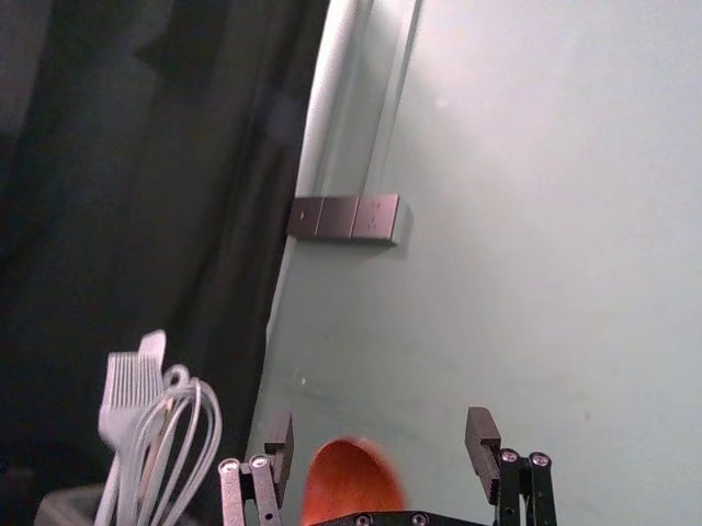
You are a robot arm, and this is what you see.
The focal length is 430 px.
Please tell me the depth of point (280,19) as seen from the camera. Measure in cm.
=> 95.8 centimetres
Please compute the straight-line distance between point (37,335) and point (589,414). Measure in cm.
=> 84.3 centimetres
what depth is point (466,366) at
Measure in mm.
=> 692 millimetres
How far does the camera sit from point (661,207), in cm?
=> 59.8 centimetres
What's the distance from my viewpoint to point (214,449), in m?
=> 0.247 metres
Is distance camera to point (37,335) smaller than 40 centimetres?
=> no
